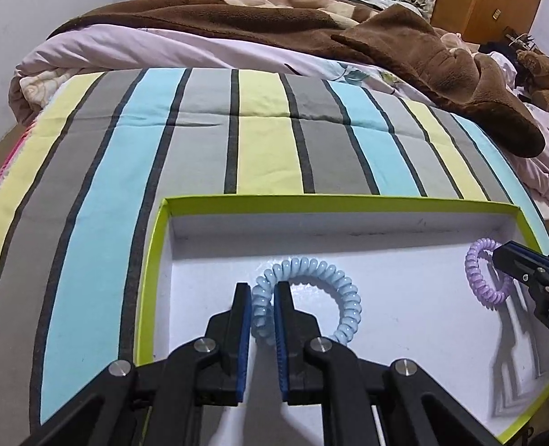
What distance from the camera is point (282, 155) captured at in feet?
0.652

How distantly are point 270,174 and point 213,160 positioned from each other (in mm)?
41

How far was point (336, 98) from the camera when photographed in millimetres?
258

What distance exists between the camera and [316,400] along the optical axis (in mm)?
62

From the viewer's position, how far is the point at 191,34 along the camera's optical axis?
0.386 meters

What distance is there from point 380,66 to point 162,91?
0.431 m

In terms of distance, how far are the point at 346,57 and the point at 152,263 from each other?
1.716ft

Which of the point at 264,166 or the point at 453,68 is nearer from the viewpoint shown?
the point at 264,166

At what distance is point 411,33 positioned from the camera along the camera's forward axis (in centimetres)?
50.8

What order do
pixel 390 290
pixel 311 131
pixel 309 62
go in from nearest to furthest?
pixel 390 290 < pixel 311 131 < pixel 309 62

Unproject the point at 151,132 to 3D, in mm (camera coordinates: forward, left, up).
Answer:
(192, 95, 70)

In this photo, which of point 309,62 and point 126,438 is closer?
point 126,438

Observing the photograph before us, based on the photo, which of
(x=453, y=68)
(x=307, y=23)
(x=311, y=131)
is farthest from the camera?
(x=307, y=23)

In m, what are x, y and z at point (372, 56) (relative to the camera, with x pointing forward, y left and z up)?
(0.455, -0.199, 0.330)

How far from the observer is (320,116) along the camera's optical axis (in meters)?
0.234

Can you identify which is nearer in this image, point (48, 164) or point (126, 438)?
point (126, 438)

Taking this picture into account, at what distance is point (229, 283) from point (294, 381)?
0.077 meters

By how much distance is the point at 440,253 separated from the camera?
169mm

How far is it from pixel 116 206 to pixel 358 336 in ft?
0.517

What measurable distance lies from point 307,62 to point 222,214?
1.241ft

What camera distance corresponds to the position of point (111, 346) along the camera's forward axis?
0.106 meters

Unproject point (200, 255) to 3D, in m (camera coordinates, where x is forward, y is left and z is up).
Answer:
(0.141, 0.038, -0.017)

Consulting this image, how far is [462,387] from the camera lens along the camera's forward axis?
0.116m
